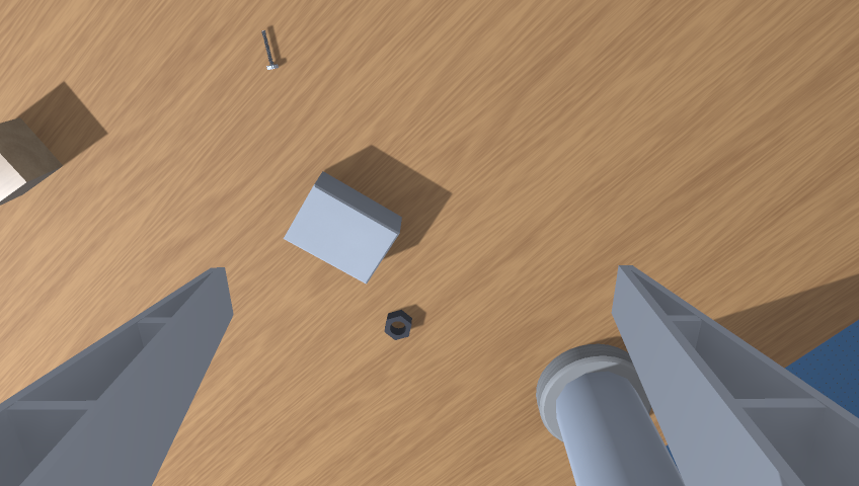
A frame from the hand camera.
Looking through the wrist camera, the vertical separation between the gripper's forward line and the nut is 198 mm down.
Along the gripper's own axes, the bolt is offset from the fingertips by 103 mm left, 9 mm up and 286 mm forward.
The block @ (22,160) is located 373 mm from the end effector's fingertips.
